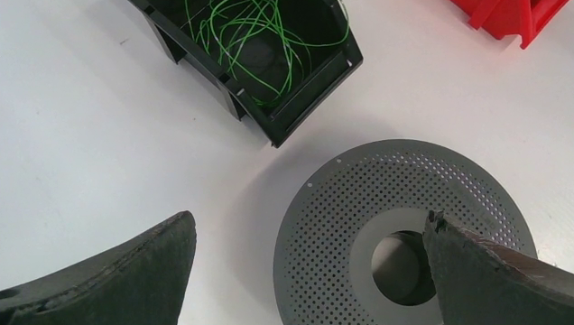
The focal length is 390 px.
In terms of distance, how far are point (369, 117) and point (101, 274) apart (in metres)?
0.328

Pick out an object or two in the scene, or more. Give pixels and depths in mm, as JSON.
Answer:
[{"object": "white desk", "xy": [37, 118], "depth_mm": 393}, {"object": "black plastic bin", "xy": [290, 118], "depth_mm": 344}]

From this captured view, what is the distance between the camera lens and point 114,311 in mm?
90

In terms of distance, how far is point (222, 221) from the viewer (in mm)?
360

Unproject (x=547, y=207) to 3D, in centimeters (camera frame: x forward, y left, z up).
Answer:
(35.4, -25.1, -4.3)

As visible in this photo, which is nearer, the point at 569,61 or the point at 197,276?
the point at 197,276

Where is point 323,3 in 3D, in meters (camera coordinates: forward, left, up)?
(0.333, -0.032, 0.136)

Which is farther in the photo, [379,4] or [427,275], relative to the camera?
[379,4]

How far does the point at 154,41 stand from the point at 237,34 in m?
0.092

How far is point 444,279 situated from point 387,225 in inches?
6.73

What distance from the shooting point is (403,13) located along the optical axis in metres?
0.416

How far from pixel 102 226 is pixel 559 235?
42.6 centimetres

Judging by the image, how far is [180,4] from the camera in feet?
1.228

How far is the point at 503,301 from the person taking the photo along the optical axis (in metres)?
0.083

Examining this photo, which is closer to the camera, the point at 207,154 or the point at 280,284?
the point at 280,284

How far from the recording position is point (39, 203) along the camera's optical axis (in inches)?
14.53

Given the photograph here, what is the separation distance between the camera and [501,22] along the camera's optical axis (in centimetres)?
38.1

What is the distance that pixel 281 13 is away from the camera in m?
0.385
